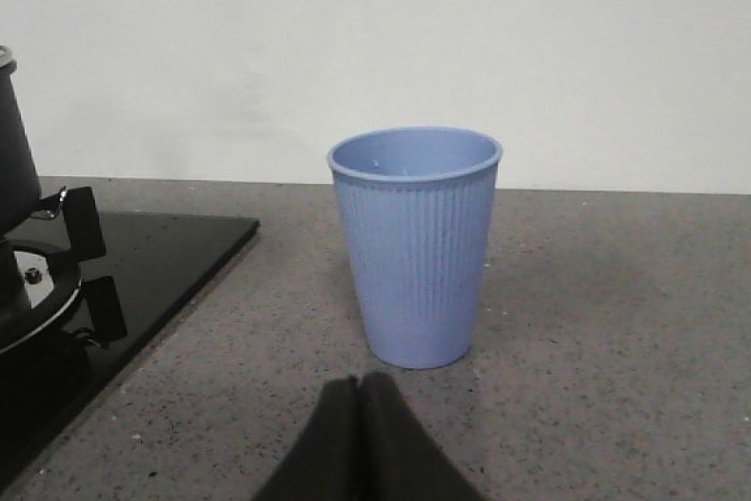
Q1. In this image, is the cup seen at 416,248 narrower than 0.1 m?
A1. yes

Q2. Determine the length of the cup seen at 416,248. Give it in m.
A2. 0.123 m

